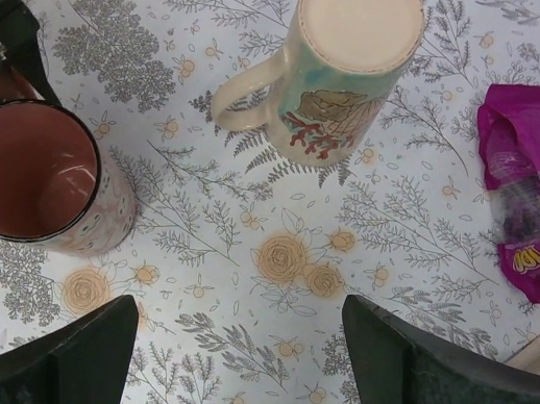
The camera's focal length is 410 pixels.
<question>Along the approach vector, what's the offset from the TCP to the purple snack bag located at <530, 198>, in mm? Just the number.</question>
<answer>151</answer>
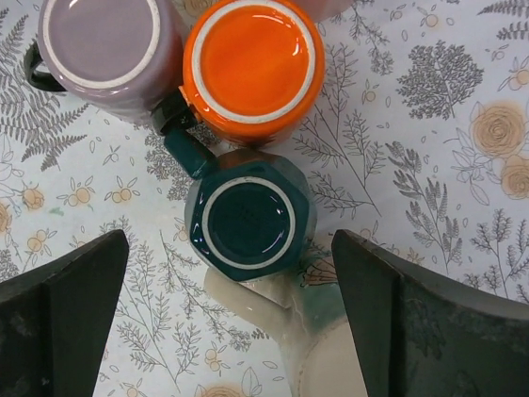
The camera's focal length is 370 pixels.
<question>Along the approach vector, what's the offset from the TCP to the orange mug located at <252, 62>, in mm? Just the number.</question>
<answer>111</answer>
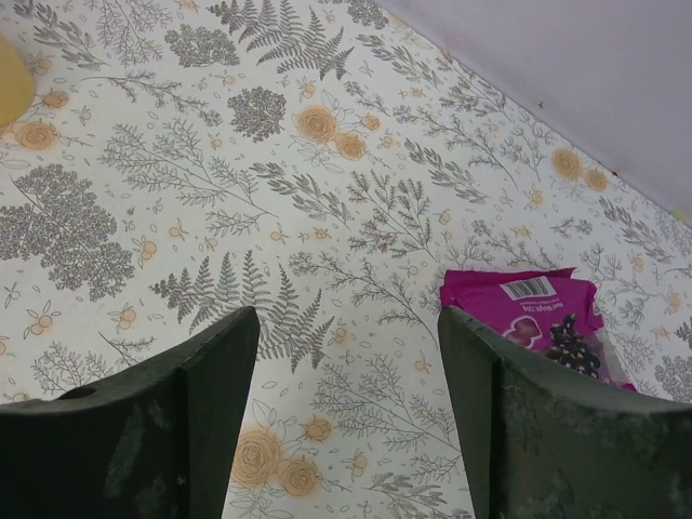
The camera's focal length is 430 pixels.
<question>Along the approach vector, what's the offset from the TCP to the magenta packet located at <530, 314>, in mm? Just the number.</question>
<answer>112</answer>
